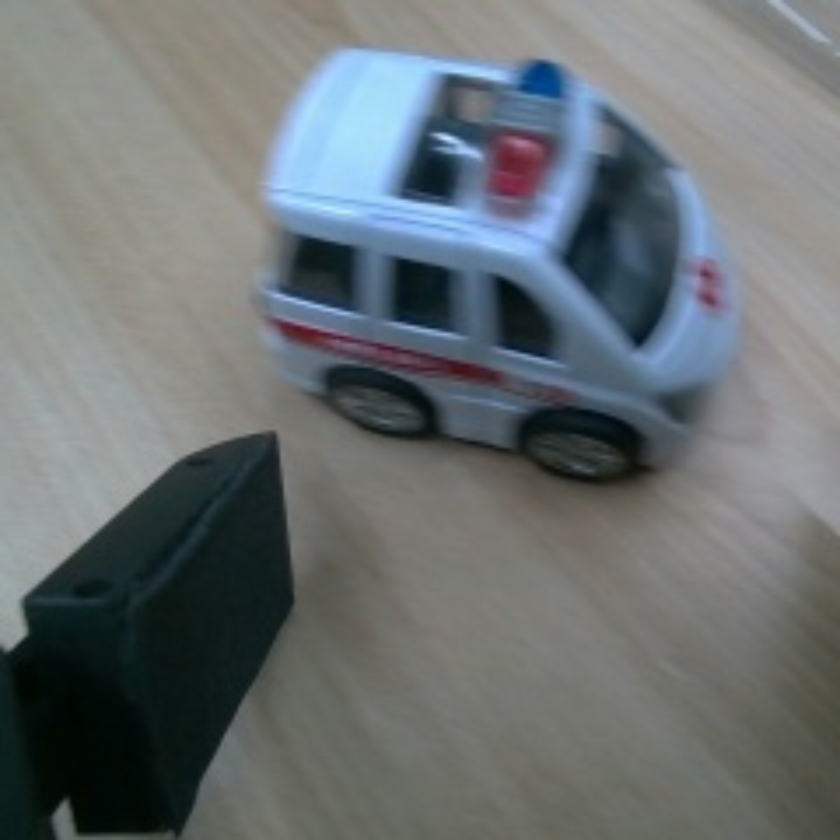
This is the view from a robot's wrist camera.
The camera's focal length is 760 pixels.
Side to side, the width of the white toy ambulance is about 0.061 metres.
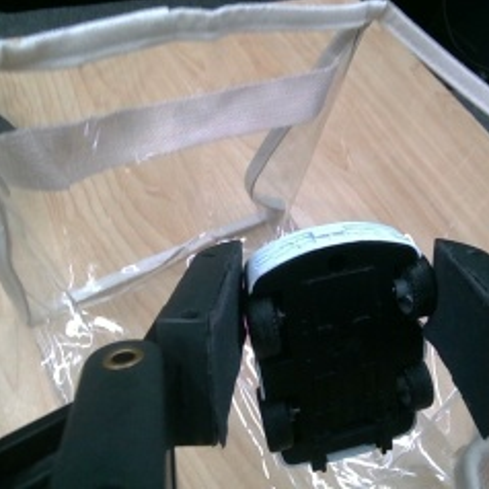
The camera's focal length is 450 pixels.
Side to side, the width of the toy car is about 0.037 metres.
